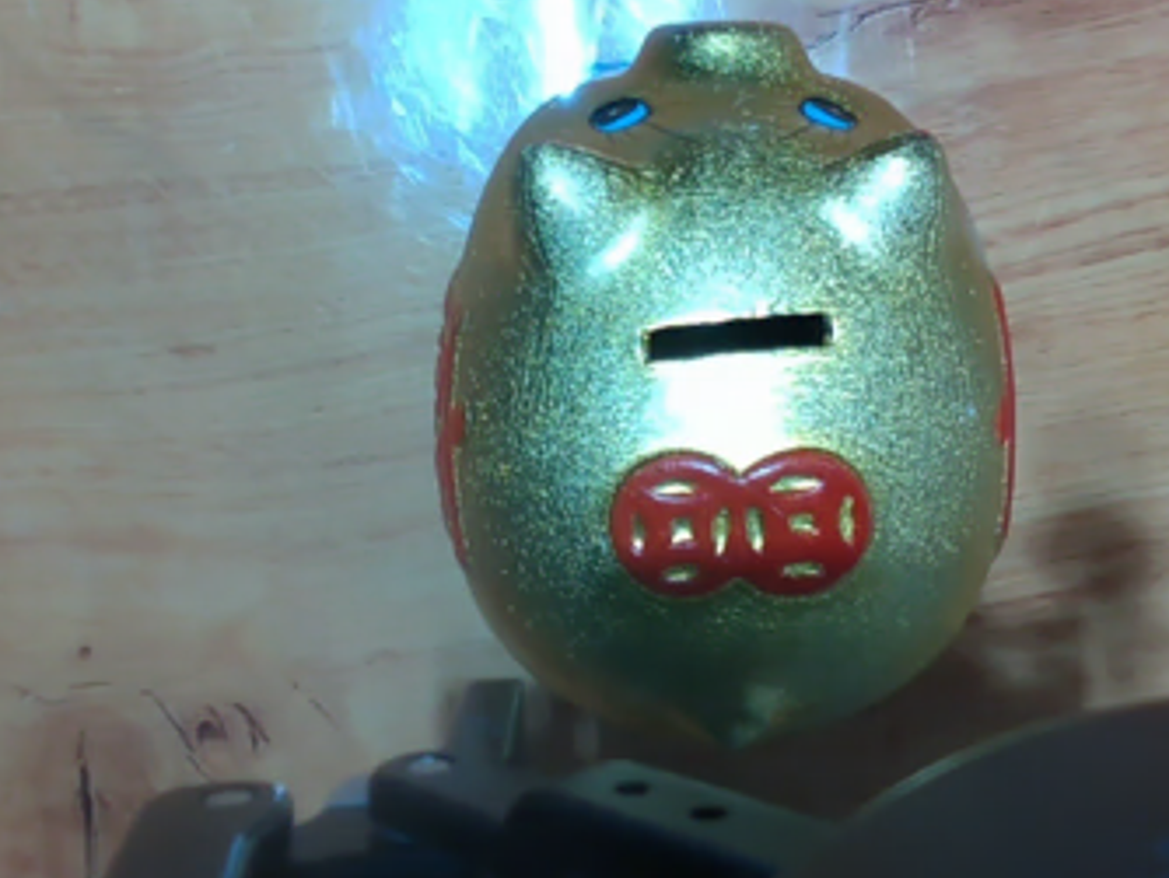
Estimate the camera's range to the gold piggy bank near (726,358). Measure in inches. The gold piggy bank near (726,358) sits about 12.1 in away.
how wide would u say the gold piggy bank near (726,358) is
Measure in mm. About 121 mm.
